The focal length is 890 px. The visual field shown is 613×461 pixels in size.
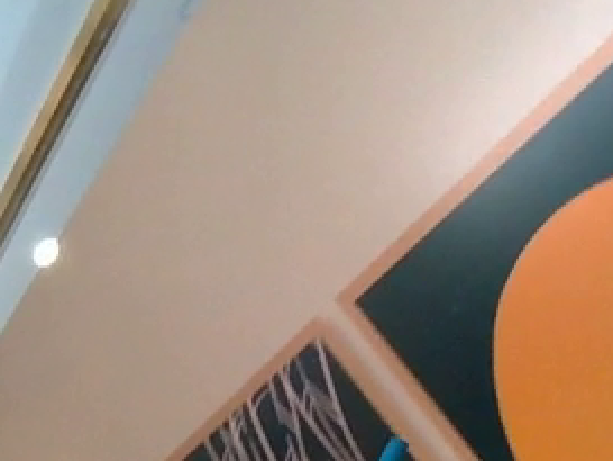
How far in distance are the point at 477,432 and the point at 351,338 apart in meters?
0.11

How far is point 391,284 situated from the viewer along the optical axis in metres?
0.57

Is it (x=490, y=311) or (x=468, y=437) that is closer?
(x=490, y=311)

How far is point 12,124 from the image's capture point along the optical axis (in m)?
2.64

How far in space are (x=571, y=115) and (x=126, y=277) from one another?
38.5cm

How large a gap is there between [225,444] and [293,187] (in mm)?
236

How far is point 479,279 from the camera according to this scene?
527 millimetres

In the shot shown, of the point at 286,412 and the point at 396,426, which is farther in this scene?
the point at 286,412

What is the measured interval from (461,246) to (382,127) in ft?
0.28

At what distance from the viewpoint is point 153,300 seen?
27.75 inches

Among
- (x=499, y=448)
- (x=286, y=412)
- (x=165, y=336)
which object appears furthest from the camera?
(x=165, y=336)

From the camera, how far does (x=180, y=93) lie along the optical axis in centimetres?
62.7

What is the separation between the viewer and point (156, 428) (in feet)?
2.46

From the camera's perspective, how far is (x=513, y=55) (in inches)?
18.90

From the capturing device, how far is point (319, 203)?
582 millimetres

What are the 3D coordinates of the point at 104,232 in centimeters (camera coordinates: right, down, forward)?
(-15.9, 0.4, 71.5)

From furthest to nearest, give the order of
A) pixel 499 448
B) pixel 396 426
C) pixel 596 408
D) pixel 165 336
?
pixel 165 336 > pixel 396 426 > pixel 499 448 > pixel 596 408

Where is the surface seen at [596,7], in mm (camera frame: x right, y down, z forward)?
(142, -107, 449)

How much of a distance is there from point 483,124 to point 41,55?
215.6cm

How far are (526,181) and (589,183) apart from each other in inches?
1.40

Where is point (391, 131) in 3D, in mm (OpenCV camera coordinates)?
(51, -57, 537)

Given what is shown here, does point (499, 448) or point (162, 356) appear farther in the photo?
point (162, 356)

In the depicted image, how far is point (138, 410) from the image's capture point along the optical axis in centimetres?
75.8
